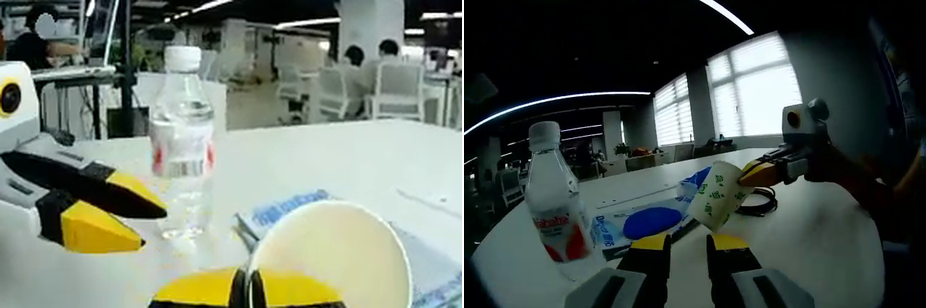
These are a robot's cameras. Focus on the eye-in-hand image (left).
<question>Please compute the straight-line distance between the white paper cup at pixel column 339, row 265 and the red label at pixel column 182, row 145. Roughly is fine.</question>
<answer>around 18 cm</answer>
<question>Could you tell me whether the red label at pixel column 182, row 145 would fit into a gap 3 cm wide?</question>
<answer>no</answer>
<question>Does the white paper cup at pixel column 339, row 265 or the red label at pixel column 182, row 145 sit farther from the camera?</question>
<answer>the red label</answer>
